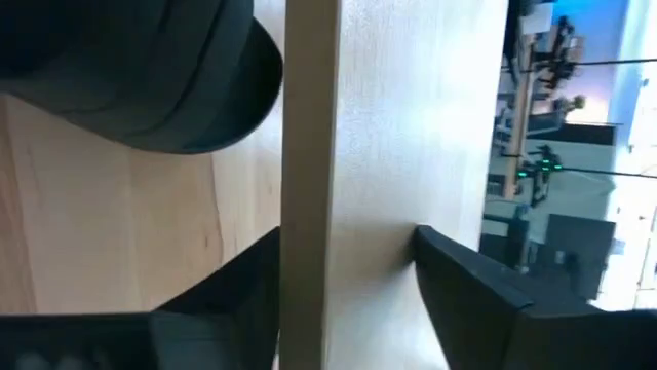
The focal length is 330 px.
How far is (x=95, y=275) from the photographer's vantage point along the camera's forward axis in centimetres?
14.8

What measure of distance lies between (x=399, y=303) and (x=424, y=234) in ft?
0.073

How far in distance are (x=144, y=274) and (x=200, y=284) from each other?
0.123 metres

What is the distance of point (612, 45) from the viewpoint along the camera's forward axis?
2.474 meters

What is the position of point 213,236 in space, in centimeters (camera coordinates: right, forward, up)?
(-6.8, 19.9, -3.1)

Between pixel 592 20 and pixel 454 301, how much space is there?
10.865ft

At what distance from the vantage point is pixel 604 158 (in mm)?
2542

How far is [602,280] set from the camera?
99.74 inches

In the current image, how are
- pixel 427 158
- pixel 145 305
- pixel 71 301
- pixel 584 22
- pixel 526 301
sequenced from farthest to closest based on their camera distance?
pixel 584 22 → pixel 145 305 → pixel 71 301 → pixel 427 158 → pixel 526 301

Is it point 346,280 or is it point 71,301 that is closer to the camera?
point 346,280

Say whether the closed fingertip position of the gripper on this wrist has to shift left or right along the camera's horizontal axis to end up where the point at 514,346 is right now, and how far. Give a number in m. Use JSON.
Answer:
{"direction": "right", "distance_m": 0.024}

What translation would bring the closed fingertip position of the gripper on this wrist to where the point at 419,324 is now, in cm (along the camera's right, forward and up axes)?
(2.2, 0.9, -3.1)

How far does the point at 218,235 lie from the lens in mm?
201

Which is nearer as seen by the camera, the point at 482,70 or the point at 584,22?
the point at 482,70

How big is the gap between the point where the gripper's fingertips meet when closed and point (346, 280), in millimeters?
36

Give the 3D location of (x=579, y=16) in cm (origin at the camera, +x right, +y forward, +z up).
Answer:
(187.8, 245.6, 124.6)

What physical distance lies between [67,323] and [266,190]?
0.645 feet

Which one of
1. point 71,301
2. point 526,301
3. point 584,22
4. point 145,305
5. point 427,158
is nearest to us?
point 526,301

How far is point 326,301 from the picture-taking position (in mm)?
68

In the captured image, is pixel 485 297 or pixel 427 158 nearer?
pixel 485 297

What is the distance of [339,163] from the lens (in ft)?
0.216

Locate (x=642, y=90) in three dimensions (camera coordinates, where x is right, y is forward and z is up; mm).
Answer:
(2350, 2465, 696)

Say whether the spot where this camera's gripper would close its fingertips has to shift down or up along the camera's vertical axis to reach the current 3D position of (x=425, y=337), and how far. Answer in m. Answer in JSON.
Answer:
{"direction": "down", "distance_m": 0.040}

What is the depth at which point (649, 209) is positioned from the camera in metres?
2.537

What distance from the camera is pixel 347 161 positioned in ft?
0.225

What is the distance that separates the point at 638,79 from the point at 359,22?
3.415m

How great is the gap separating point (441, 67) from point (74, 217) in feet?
0.513
